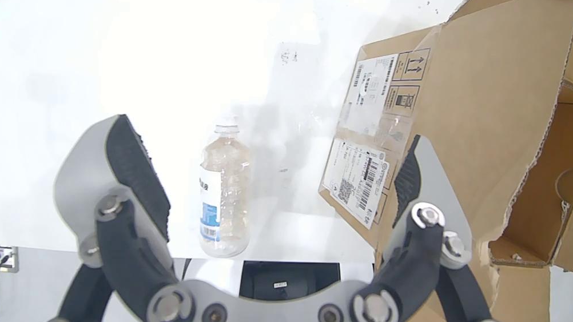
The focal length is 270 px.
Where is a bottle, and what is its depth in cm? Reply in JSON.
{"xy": [225, 165], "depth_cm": 32.3}
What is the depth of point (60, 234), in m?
0.354
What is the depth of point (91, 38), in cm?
33.4
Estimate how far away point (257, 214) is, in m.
0.416
